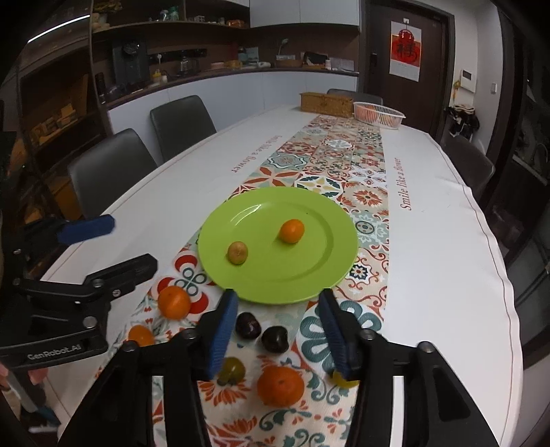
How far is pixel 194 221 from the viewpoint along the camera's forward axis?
1.122 ft

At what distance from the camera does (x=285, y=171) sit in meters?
0.454

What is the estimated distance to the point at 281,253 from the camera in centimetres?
28.1

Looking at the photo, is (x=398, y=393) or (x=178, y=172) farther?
(x=178, y=172)

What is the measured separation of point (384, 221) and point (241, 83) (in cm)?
167.9

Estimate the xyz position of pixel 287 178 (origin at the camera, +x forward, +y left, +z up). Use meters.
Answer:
(0.432, -0.020, 0.122)

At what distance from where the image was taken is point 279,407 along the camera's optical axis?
0.152 metres

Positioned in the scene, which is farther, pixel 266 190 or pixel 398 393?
pixel 266 190

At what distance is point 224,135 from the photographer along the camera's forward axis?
26.43 inches

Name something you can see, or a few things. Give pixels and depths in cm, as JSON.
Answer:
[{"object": "green plate", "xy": [309, 268], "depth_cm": 26.1}, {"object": "wicker box", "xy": [326, 102], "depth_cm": 85.7}, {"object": "small brownish fruit", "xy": [237, 252], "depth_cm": 25.6}, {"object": "olive fruit", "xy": [232, 371], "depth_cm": 16.0}, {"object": "orange", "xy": [280, 385], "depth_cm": 14.4}]

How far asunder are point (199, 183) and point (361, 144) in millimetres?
501

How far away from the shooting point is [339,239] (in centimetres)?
28.2

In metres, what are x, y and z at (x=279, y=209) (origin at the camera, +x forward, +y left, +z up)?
(0.344, -0.003, 0.045)

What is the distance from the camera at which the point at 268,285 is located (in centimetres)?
23.7

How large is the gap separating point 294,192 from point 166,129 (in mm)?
935

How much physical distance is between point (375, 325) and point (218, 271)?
19.5 centimetres

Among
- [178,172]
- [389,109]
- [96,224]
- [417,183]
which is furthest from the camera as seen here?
[389,109]

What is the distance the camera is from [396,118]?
2.469ft
